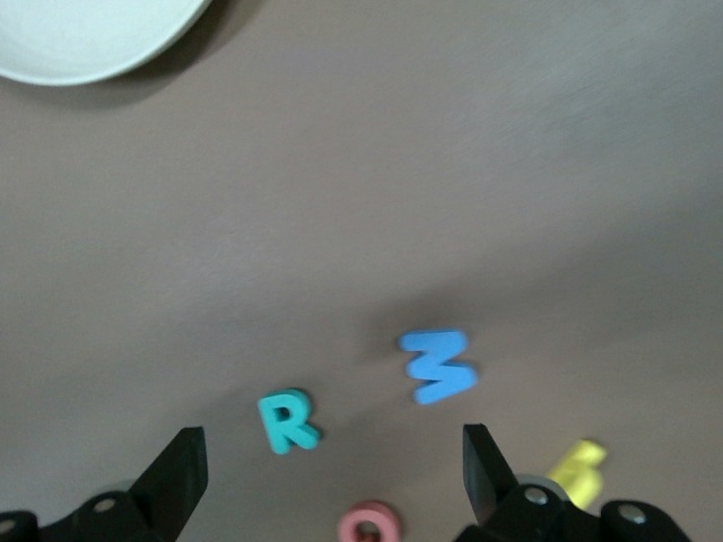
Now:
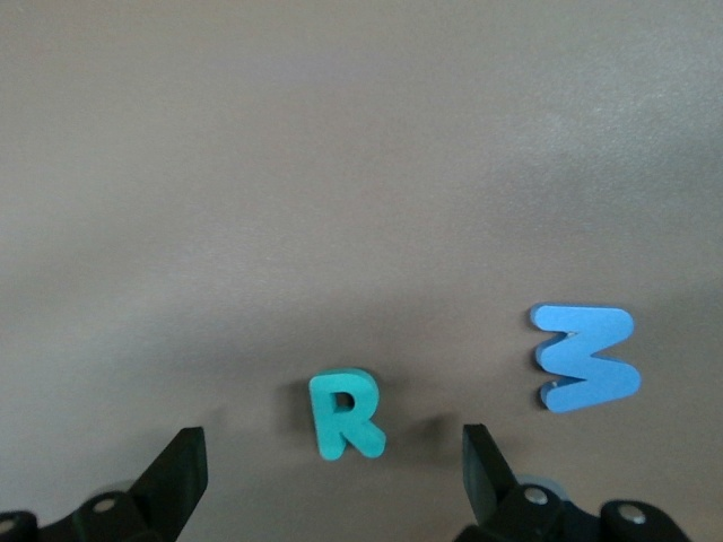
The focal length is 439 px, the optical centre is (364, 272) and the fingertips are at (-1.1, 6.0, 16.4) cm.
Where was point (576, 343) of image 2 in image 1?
[430, 358]
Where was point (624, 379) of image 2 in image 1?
[464, 378]
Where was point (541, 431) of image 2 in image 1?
[419, 418]
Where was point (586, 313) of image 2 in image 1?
[434, 336]
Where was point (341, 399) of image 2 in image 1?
[281, 412]
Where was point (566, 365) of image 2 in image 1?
[426, 372]
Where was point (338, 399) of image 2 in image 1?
[279, 412]
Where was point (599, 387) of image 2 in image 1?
[450, 385]
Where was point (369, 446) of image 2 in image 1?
[306, 442]
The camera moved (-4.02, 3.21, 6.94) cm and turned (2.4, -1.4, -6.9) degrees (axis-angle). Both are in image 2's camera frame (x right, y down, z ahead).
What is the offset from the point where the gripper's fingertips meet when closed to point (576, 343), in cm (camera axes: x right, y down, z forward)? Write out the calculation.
Match in image 1: (430, 358)
Lens distortion: small
Corrected for the turn = (430, 358) rotated by (-2.4, 1.4, 6.9) degrees = (430, 386)
Parallax in x = 430 - 576 = -146 px
Pixels from centre = 430 - 364 = 66 px
Depth = (focal length · move right - pixels from centre · move ahead) / parallax = (439 · (-4.02) - 66 · 6.94) / (-146) = (-1764.78 - 458.04) / (-146) = -2222.82 / (-146) = 15.2 cm
Right of the camera = (x - centre x) · depth / focal length = (576 - 364) · 15.2 / 439 = 7.3 cm
Down from the camera = (y - centre y) · depth / focal length = (343 - 272) · 15.2 / 439 = 2.5 cm
From the fingertips = (right, down, depth) - fingertips = (7.3, 2.5, 15.2) - (-1.1, 6.0, 16.4) = (8.4, -3.5, -1.2) cm
Between the fingers? no
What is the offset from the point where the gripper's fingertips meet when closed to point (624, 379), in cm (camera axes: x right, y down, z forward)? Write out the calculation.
Match in image 1: (464, 378)
Lens distortion: small
Corrected for the turn = (464, 378) rotated by (-2.4, 1.4, 6.9) degrees = (462, 410)
Parallax in x = 462 - 624 = -162 px
Pixels from centre = 462 - 364 = 98 px
Depth = (focal length · move right - pixels from centre · move ahead) / parallax = (439 · (-4.02) - 98 · 6.94) / (-162) = (-1764.78 - 680.12) / (-162) = -2444.9 / (-162) = 15.1 cm
Right of the camera ≈ 9.1 cm
Down from the camera ≈ 3.7 cm
From the fingertips = (right, down, depth) - fingertips = (9.1, 3.7, 15.1) - (-1.1, 6.0, 16.4) = (10.2, -2.3, -1.3) cm
Between the fingers? no
